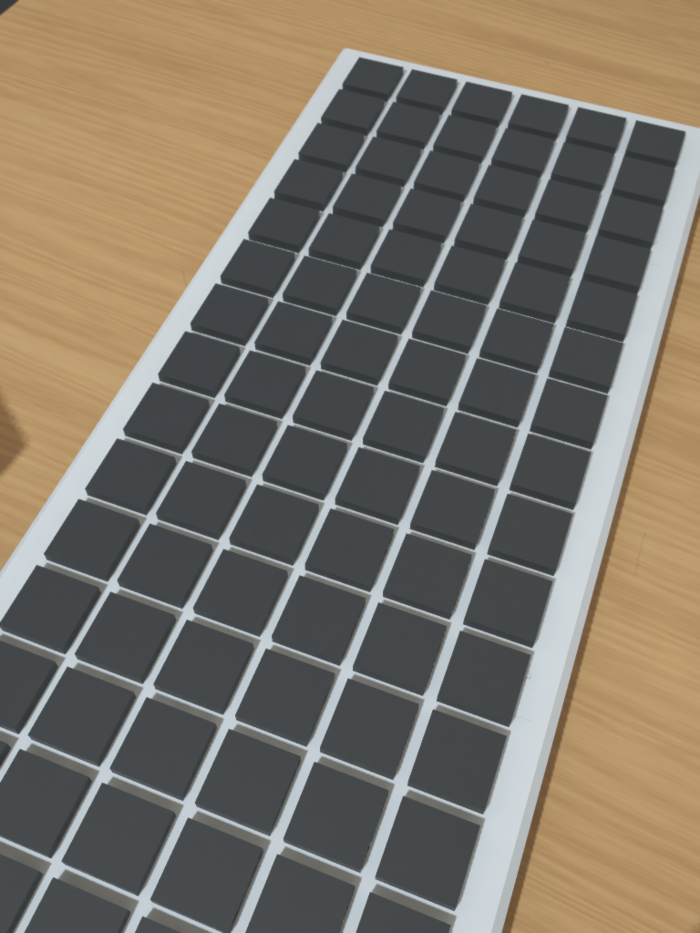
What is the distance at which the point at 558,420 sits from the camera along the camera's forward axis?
9.61 inches

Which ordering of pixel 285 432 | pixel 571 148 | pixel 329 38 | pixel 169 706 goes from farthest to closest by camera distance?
pixel 329 38 > pixel 571 148 > pixel 285 432 > pixel 169 706

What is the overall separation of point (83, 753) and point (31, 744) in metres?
0.012

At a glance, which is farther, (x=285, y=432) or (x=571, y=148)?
(x=571, y=148)

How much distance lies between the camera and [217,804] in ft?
0.627

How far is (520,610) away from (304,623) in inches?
1.89

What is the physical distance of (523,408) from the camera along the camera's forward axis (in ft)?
0.807

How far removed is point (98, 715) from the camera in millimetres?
201

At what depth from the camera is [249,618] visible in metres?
0.214

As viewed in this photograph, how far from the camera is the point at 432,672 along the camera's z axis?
0.210 meters

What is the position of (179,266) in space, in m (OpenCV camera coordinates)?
(-0.053, -0.062, 0.298)

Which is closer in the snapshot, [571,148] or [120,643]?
[120,643]

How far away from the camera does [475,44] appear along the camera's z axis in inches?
14.30

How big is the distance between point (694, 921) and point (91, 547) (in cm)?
15.1

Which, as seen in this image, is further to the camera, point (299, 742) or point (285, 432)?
point (285, 432)

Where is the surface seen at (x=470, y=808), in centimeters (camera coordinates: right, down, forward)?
(2.4, 6.8, 19.3)

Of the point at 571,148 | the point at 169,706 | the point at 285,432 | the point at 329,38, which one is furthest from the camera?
the point at 329,38

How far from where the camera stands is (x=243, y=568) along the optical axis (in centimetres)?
22.1

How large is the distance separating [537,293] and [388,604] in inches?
4.05

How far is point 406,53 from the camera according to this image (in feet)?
1.181

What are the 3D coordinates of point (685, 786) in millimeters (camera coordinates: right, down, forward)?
(73, 69, 210)

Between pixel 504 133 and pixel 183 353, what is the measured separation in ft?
0.428

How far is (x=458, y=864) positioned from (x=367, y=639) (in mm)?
49
